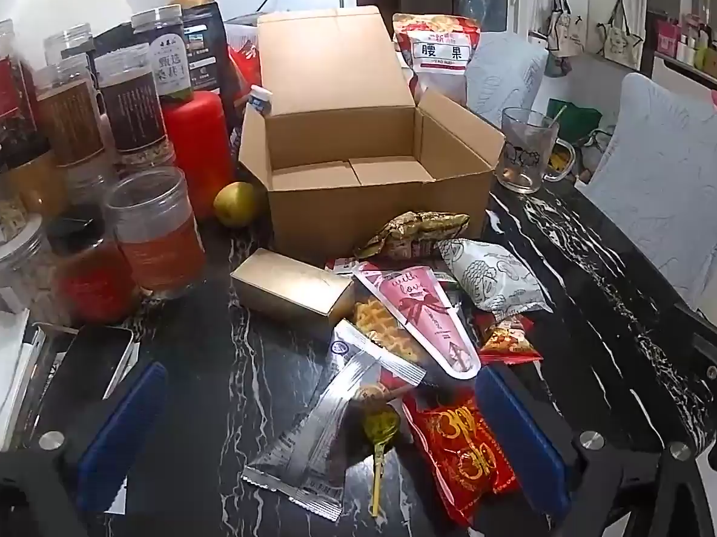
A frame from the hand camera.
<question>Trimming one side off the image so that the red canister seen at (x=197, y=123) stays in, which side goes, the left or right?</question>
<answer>Right.</answer>
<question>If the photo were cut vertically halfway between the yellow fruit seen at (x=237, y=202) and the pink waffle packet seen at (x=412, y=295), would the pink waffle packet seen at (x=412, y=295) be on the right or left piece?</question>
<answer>Right.</answer>
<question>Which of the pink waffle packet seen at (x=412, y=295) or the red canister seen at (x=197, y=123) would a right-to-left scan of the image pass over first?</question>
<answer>The pink waffle packet.</answer>
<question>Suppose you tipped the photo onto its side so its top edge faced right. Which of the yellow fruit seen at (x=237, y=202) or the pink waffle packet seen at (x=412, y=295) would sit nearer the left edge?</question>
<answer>The pink waffle packet.</answer>
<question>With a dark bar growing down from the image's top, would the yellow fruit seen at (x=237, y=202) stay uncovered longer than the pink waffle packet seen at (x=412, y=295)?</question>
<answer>No.</answer>
